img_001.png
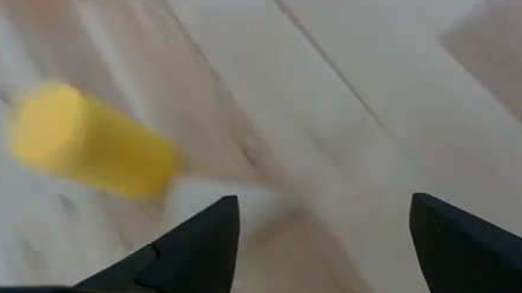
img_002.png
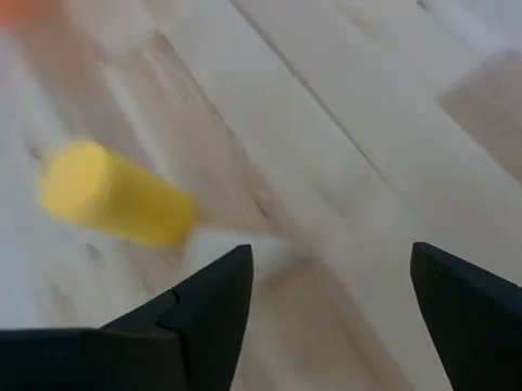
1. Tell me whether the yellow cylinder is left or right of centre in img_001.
Left.
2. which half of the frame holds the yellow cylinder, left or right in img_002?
Left.
